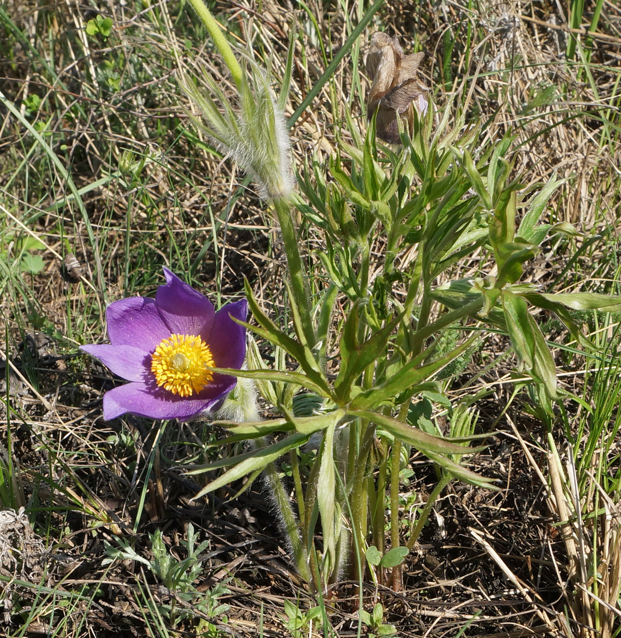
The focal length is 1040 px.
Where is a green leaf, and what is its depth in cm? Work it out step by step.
Location: (414, 435)
Edge pixels: (349, 412), (478, 450)
Apparent size = √((478 - 349)² + (450 - 412)²) = 134 px
Real size ≈ 4.5 cm
Depth = focal length · real size / apparent size = 1040 · 4.5 / 134 = 34.9 cm
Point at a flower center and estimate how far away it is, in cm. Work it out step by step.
Location: (182, 364)
Edge pixels: (158, 345), (207, 383)
Apparent size = √((207 - 158)² + (383 - 345)²) = 62 px
Real size ≈ 2.5 cm
Depth = focal length · real size / apparent size = 1040 · 2.5 / 62 = 41.9 cm
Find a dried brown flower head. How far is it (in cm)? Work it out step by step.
Location: (394, 86)
Edge pixels: (388, 35), (398, 141)
Apparent size = √((398 - 388)² + (141 - 35)²) = 106 px
Real size ≈ 4.1 cm
Depth = focal length · real size / apparent size = 1040 · 4.1 / 106 = 40.2 cm
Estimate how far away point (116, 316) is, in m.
0.429
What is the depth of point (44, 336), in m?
0.545
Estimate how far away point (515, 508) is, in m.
0.473
